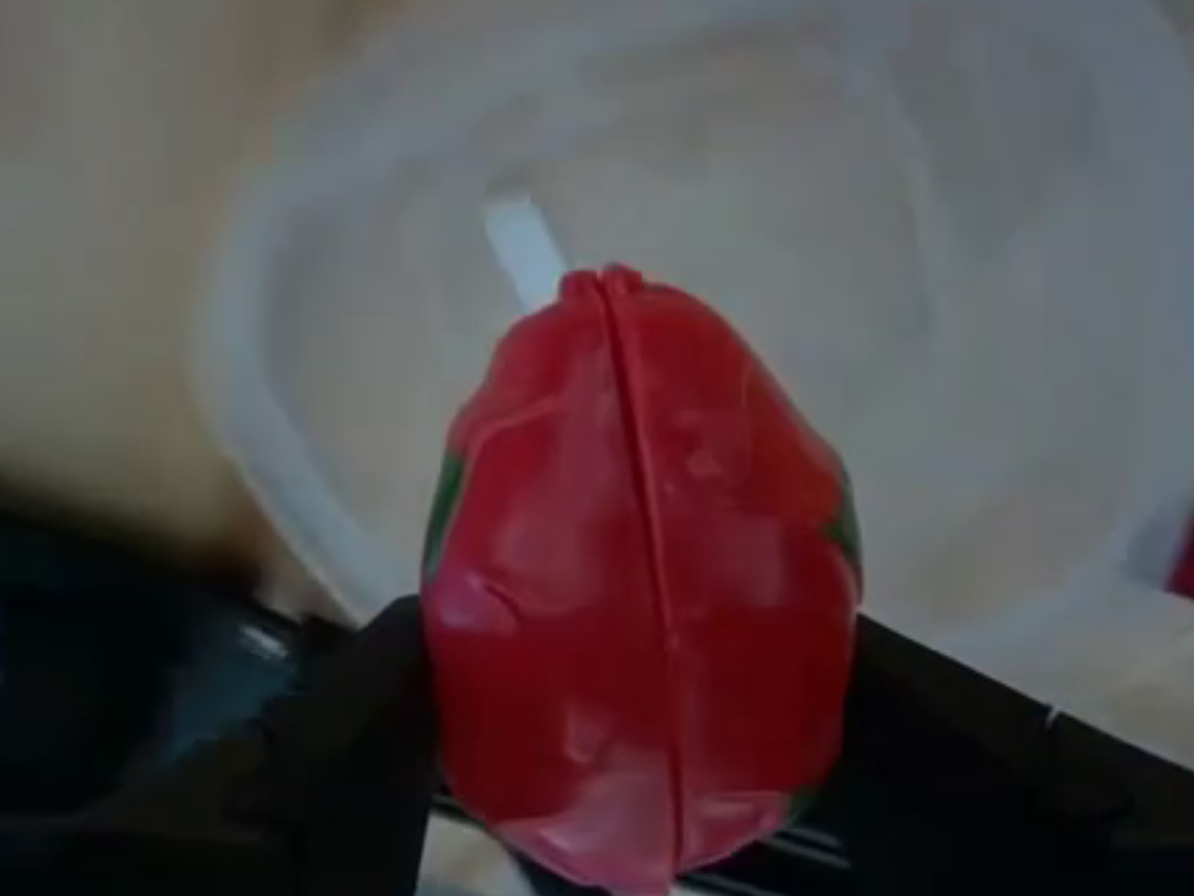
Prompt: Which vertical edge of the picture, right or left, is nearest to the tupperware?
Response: right

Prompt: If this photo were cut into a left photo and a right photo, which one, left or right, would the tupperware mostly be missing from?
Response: left

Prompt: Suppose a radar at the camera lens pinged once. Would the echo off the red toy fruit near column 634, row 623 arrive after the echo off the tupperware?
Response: no

